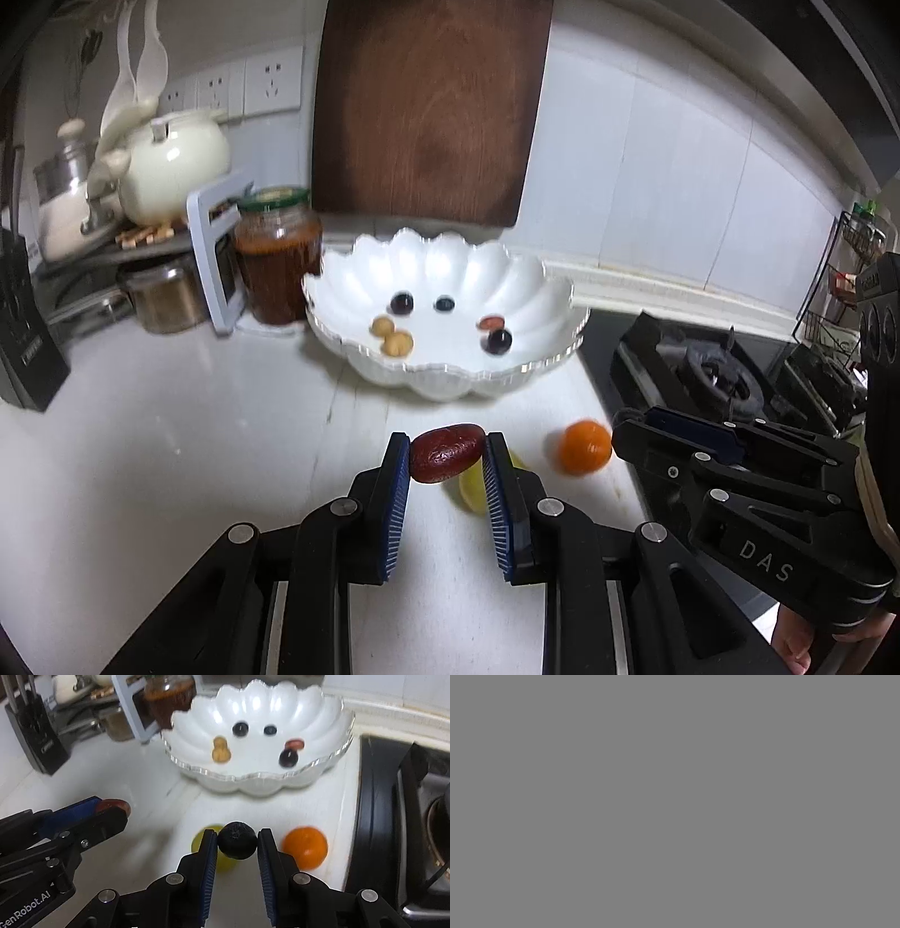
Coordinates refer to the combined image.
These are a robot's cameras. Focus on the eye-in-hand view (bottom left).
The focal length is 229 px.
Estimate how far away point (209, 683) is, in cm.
50.2
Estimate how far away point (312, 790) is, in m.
0.284
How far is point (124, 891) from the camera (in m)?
0.210
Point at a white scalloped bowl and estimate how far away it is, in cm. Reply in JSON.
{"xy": [262, 778], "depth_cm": 21.6}
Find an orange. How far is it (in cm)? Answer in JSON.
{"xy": [306, 846], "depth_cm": 19.1}
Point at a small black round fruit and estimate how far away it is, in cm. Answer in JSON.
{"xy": [236, 839], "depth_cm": 11.8}
